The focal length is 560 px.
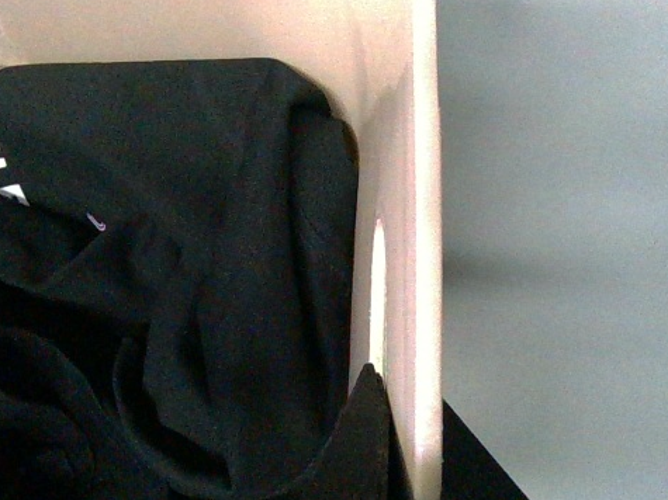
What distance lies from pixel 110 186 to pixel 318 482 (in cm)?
18.1

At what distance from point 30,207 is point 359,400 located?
0.740 feet

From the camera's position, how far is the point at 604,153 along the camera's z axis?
29.3cm

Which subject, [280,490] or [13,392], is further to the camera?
[13,392]

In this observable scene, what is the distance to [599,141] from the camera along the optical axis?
293 millimetres

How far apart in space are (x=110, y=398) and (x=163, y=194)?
0.092 m

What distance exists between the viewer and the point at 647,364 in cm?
28.6

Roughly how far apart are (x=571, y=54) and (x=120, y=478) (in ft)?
0.987

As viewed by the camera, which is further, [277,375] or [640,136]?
[640,136]

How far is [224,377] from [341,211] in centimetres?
6.8

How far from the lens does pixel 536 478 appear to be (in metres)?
0.284

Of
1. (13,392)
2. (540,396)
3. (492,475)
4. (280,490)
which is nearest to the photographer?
(492,475)

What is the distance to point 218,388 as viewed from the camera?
0.187 meters

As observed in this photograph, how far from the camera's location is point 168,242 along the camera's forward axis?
23.5 centimetres

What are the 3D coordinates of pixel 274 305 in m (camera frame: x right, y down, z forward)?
(-0.020, 0.018, 0.185)

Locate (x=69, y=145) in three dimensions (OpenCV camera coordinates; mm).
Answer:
(-100, -40, 210)

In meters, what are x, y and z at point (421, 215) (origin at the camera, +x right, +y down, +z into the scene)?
(0.011, -0.004, 0.072)

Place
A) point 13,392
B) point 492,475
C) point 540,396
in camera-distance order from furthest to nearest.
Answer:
point 540,396 > point 13,392 > point 492,475

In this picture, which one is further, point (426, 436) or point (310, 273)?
point (310, 273)

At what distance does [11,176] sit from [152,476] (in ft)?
0.497

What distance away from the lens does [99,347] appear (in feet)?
0.797

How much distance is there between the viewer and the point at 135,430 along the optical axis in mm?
207

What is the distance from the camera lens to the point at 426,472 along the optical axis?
72 mm
